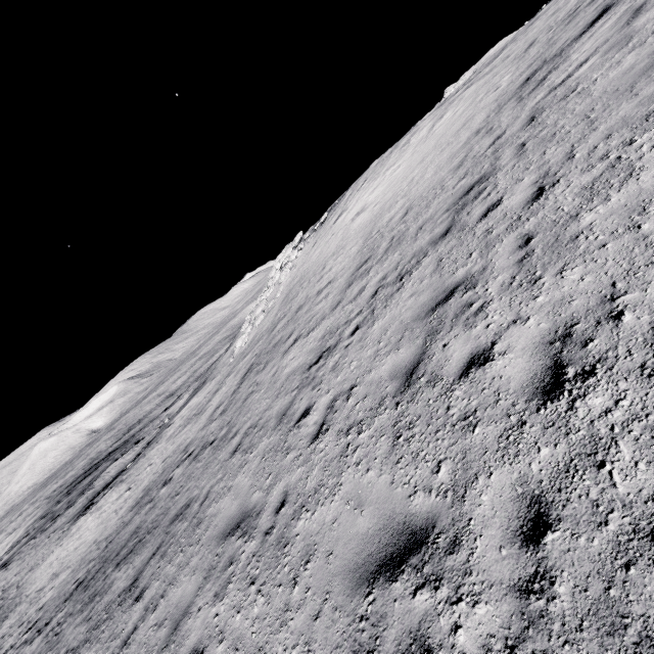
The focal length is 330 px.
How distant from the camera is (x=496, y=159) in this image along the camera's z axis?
8422 millimetres

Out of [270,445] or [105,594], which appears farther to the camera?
[105,594]

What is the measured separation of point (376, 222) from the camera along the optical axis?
13.4 m

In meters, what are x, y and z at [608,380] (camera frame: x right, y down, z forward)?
(2.46, 0.47, 2.86)

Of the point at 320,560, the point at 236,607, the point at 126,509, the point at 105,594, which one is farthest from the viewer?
the point at 126,509

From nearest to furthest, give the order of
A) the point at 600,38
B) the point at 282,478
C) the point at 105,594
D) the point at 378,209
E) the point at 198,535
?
the point at 282,478 < the point at 198,535 < the point at 600,38 < the point at 105,594 < the point at 378,209

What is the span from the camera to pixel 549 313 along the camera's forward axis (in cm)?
385

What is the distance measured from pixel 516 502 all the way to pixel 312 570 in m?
2.67

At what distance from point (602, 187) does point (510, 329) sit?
2578 millimetres

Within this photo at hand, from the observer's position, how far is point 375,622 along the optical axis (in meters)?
3.02

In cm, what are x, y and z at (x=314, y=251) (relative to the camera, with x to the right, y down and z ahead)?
(-74, -435, 1892)

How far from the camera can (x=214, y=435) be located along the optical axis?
12.3m

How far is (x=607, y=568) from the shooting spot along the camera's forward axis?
212cm

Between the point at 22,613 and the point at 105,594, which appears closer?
the point at 105,594

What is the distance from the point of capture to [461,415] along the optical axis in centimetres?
385

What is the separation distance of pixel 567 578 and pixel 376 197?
1556cm

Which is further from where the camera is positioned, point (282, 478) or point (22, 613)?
point (22, 613)

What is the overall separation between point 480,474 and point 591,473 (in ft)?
3.00

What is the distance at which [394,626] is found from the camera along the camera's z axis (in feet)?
9.42

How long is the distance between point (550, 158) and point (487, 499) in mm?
6541

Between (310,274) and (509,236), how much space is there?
11.9m

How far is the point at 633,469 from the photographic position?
2.34m

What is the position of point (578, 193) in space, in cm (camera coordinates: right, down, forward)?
(380, -201, 494)
